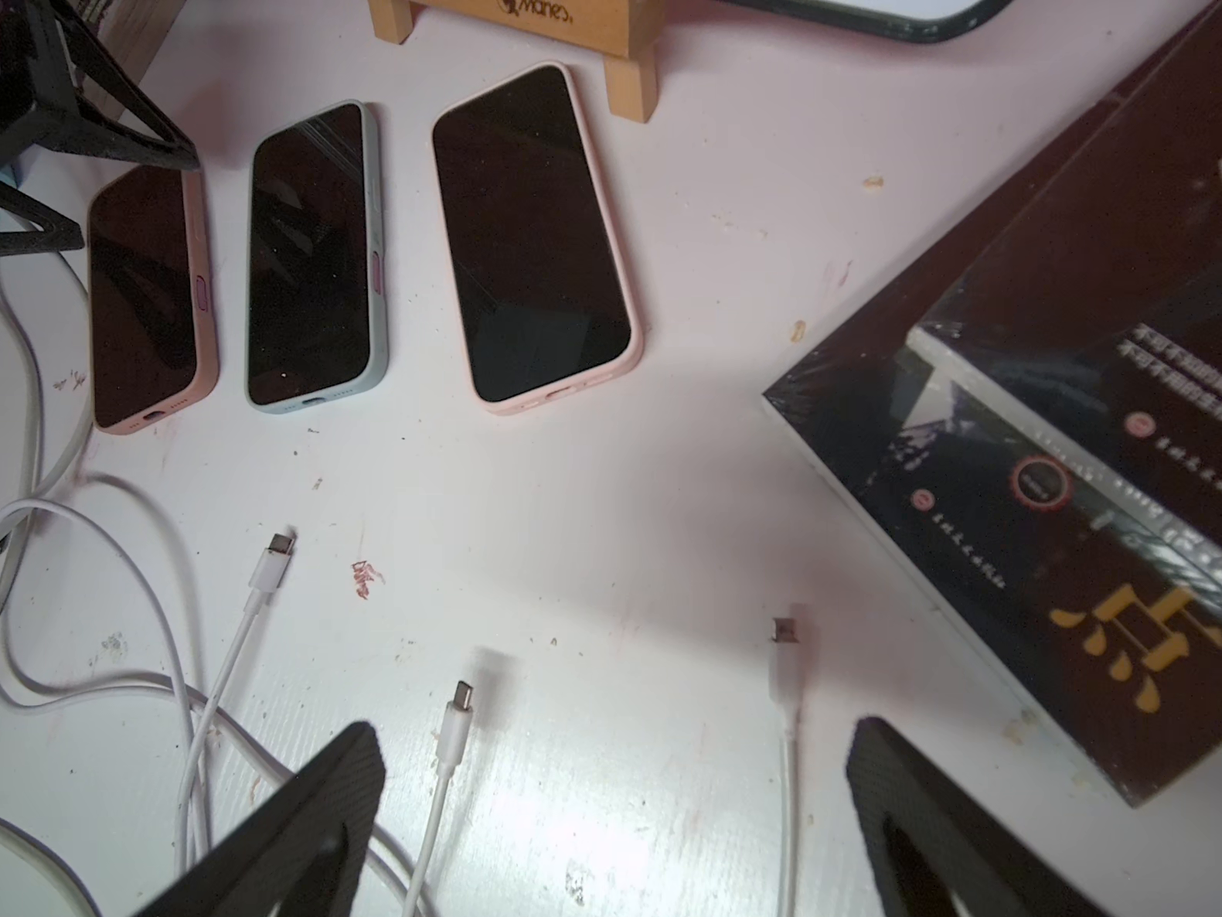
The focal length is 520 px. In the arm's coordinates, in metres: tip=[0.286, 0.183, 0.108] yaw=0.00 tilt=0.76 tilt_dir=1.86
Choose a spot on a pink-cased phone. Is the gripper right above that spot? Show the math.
Pink-cased phone: pixel (624, 362)
Going straight down, the gripper lands at: (681, 682)
Offset right in the image ≈ -0.017 m
Offset up in the image ≈ 0.110 m
Image right, in the arm's axes = (cos(yaw), sin(yaw)) = (cos(0.00), sin(0.00)) = (1.000, 0.000)
Image up, in the arm's axes = (-sin(yaw), cos(yaw)) = (0.000, 1.000)
Move = offset right × image right + offset up × image up = -0.017 × (1.000, 0.000) + 0.110 × (0.000, 1.000) = (-0.017, 0.110) m
Target = tip + move = (0.286, 0.183) + (-0.017, 0.110) = (0.269, 0.293) m
Length of the move = √((-0.017)² + 0.110²) = 0.111 m
Lined up (within 0.02 m)? 0.111 ≥ 0.02, so no
